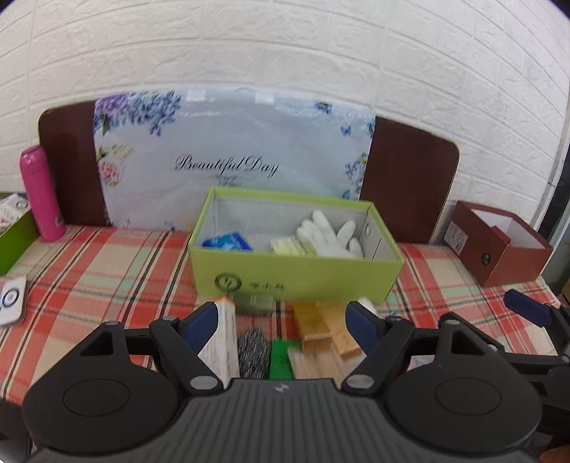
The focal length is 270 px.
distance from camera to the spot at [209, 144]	15.4 inches
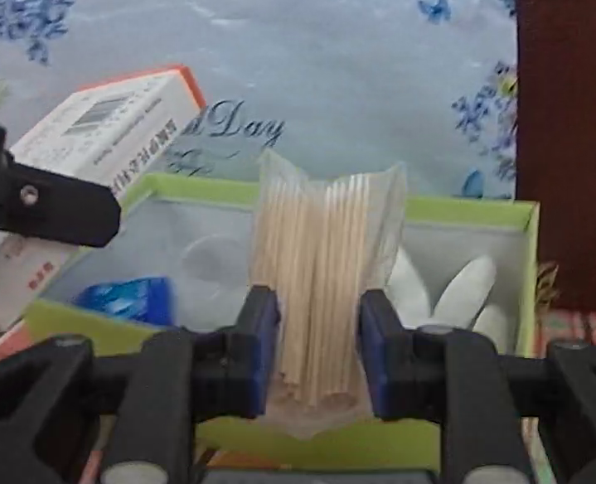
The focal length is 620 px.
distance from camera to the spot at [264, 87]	15.8 inches
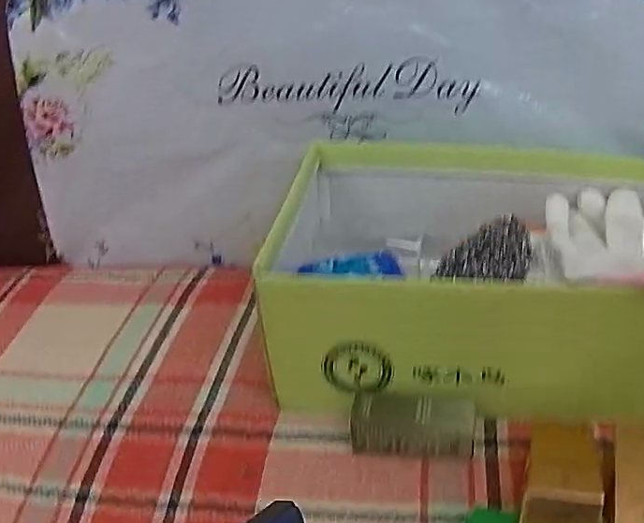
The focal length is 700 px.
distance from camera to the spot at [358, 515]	12.0 inches
